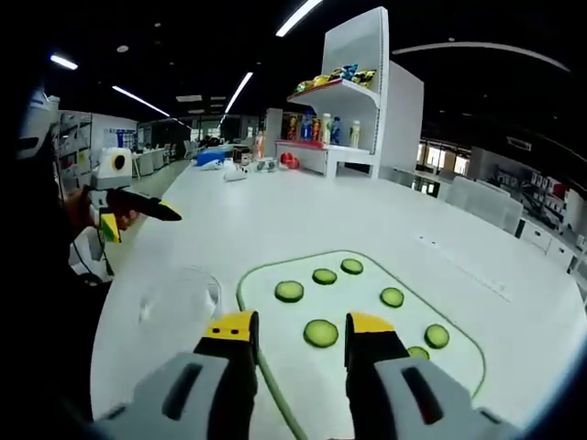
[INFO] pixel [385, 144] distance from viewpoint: 2.475 meters
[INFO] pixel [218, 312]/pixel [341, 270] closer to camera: pixel [218, 312]
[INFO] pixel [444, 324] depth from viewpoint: 0.161 meters
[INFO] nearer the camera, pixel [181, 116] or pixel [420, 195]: pixel [420, 195]
